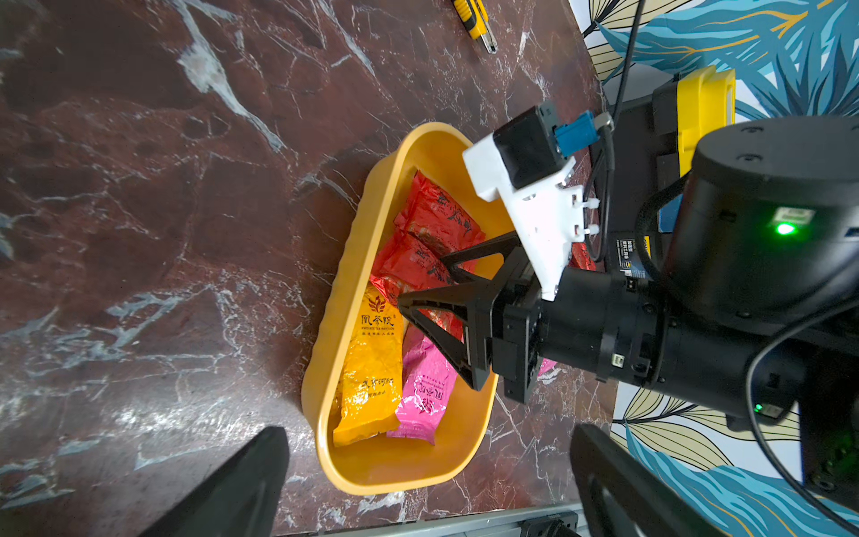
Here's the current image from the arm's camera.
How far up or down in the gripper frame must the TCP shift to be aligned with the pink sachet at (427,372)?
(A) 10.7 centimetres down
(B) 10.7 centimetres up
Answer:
(A)
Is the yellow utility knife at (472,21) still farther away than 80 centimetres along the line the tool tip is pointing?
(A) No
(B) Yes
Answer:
(A)
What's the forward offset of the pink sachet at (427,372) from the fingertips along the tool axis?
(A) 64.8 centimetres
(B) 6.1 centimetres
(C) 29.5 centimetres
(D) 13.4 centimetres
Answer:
(D)
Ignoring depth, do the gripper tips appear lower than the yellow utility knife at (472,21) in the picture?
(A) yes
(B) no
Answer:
(A)
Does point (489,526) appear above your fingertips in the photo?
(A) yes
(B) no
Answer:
(B)
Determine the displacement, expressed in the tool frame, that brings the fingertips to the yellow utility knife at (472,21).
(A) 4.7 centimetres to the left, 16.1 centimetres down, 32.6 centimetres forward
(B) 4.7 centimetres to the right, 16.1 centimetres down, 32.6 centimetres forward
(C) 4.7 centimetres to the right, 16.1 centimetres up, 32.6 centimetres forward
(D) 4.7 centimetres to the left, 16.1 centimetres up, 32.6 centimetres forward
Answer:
(C)
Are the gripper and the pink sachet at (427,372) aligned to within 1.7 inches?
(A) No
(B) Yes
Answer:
(A)
